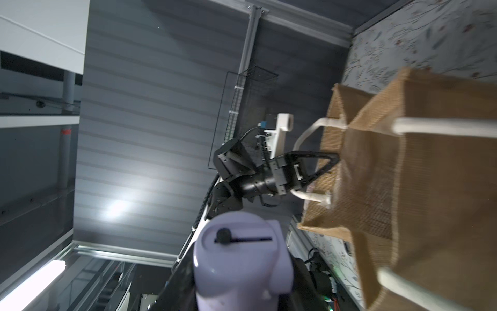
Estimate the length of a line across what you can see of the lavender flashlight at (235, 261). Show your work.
Physical size ≈ 3.8 cm
Edges: (192, 261), (292, 261)
Size in pixels = 292 − 192 = 100 px
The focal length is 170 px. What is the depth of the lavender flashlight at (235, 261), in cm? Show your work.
Depth = focal length × physical size / size in pixels = 170 × 3.8 / 100 = 6.5 cm
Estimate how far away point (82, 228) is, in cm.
69.6
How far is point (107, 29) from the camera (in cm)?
59.1
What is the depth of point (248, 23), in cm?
64.4
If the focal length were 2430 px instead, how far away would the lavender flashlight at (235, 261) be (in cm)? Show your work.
Depth = focal length × physical size / size in pixels = 2430 × 3.8 / 100 = 92.3 cm
